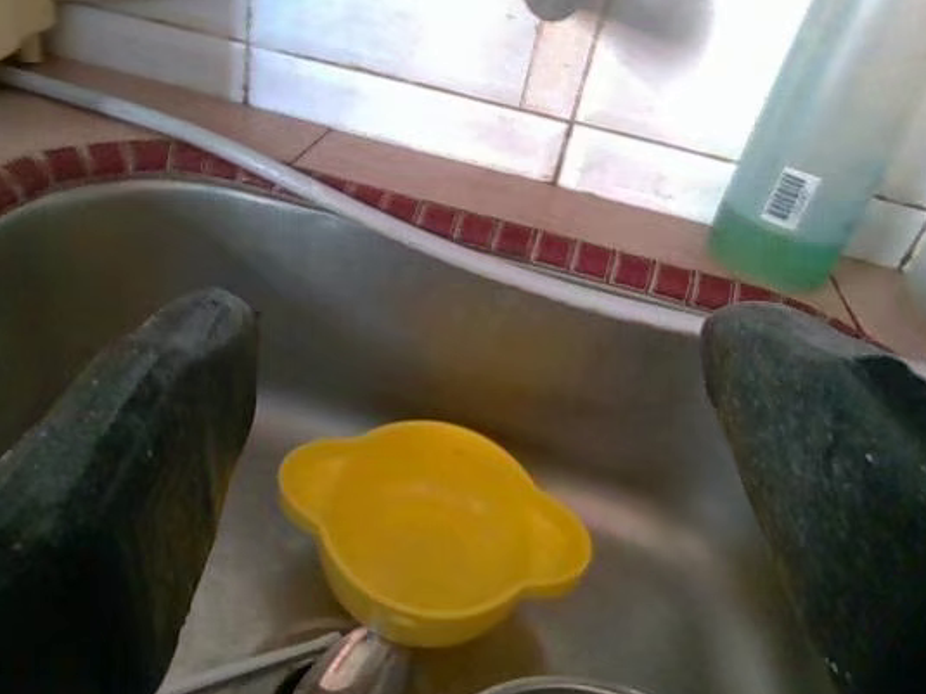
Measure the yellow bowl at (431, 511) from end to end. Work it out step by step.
Actual size ~ 10.8 cm
Edge pixels: (387, 425), (491, 628)
Size in the image = sqrt((491 - 387)**2 + (628 - 425)**2) = 228 px
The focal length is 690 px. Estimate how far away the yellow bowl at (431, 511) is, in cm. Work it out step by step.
Distance = focal length * actual size / size in the image = 690 * 10.8 / 228 = 32.7 cm
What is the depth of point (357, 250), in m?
0.34
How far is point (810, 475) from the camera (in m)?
0.07
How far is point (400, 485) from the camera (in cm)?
34.4
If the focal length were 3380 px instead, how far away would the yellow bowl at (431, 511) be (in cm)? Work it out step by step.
Distance = focal length * actual size / size in the image = 3380 * 10.8 / 228 = 160.1 cm
